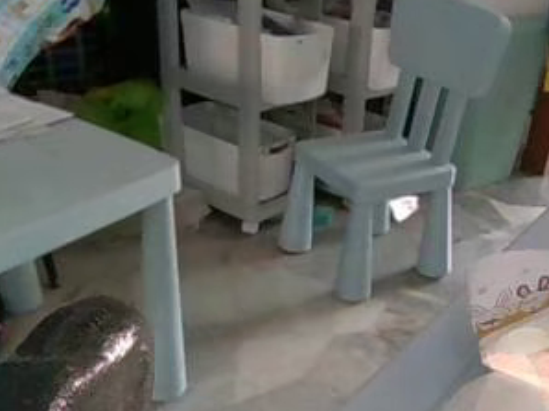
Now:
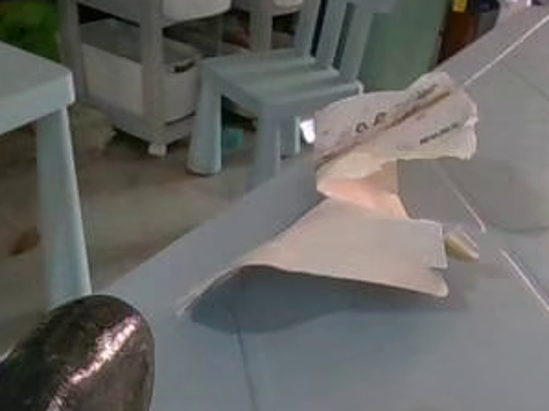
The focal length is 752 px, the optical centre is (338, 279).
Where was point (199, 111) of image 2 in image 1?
[292, 191]
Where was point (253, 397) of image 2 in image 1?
out of view
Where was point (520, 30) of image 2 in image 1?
out of view
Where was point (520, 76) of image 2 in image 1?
out of view
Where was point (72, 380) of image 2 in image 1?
on the gripper
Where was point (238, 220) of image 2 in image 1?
[398, 388]
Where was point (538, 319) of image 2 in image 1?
out of view
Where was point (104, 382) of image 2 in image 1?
on the gripper
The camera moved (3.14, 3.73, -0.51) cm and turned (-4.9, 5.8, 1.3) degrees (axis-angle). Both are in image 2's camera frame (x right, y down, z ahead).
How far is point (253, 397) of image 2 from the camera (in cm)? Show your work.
In image 1: out of view, so can't triangulate
Depth by eye: about 19.8 cm
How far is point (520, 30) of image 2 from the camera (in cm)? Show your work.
In image 1: out of view, so can't triangulate
Depth by eye: about 61.6 cm
